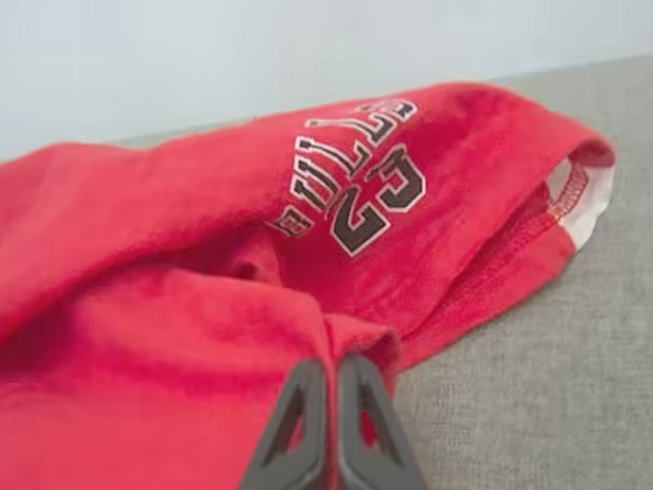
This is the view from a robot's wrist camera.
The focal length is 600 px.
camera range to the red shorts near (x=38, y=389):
15.9 centimetres
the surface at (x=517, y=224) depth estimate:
18.8 centimetres
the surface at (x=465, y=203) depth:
18.7 centimetres
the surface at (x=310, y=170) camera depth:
17.1 centimetres
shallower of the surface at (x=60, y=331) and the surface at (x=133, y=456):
The surface at (x=133, y=456)
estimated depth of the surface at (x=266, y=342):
14.2 centimetres
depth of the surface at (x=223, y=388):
14.2 centimetres
